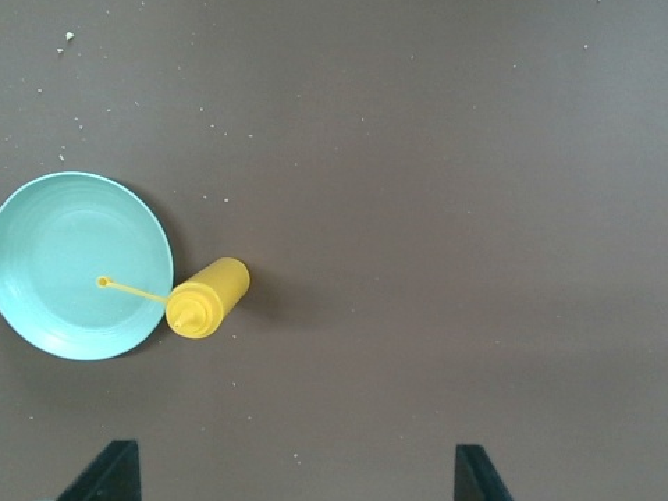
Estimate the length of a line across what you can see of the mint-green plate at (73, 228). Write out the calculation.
Actual size ≈ 19.7 cm
Edge pixels: (78, 173), (78, 359)
Size in the image = 359 - 173 = 186 px
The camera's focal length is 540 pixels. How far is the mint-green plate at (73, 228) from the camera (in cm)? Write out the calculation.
Distance from the camera = focal length × actual size / size in the image = 540 × 19.7 / 186 = 57.2 cm
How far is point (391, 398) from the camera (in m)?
0.593
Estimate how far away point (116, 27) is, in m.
0.542
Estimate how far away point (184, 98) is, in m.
0.551
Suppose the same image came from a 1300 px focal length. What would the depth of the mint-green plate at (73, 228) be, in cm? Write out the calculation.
Distance from the camera = focal length × actual size / size in the image = 1300 × 19.7 / 186 = 137.7 cm
